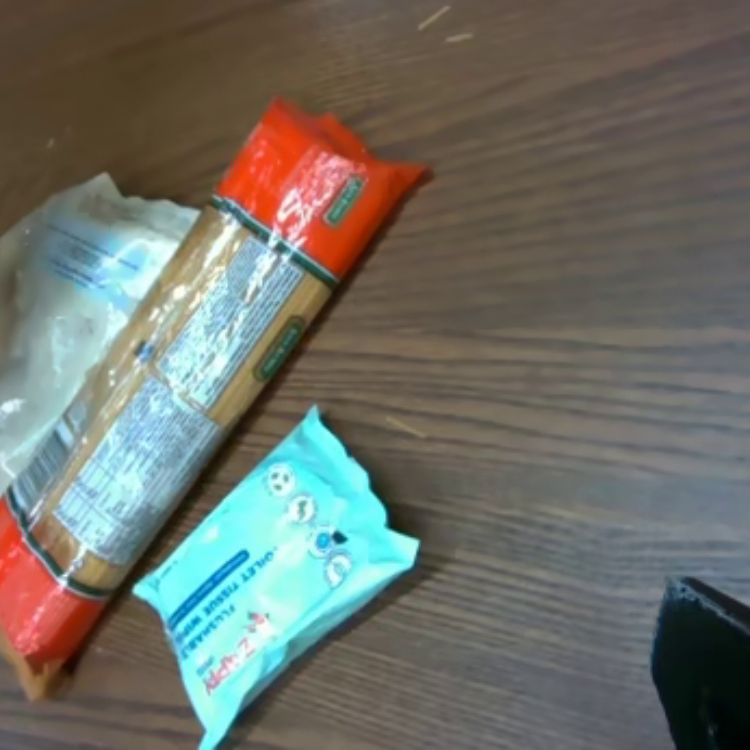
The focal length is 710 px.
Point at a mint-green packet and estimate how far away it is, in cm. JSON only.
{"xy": [295, 553], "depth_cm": 27.3}
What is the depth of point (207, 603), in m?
0.283
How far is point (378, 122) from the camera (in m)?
0.352
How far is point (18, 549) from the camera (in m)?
0.344
